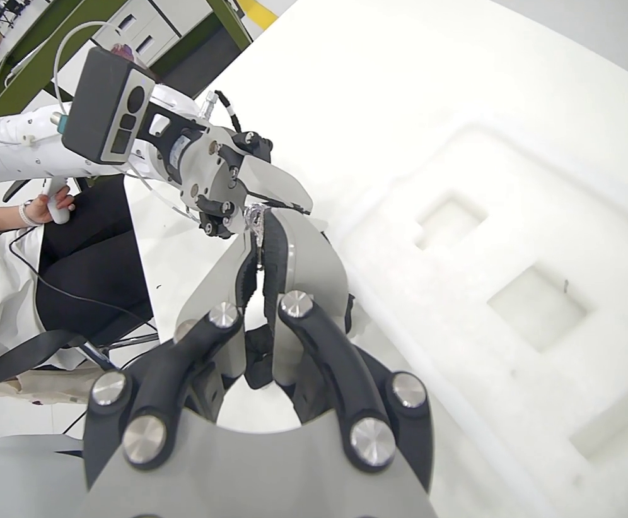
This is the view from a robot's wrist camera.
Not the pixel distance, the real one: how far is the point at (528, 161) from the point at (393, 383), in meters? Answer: Around 0.305m
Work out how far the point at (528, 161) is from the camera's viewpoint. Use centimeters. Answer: Around 29.2cm
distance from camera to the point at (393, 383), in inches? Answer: Around 3.1in
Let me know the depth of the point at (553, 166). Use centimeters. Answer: Around 28.5cm
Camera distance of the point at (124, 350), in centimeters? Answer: Around 78.0cm
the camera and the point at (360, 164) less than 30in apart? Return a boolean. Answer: True
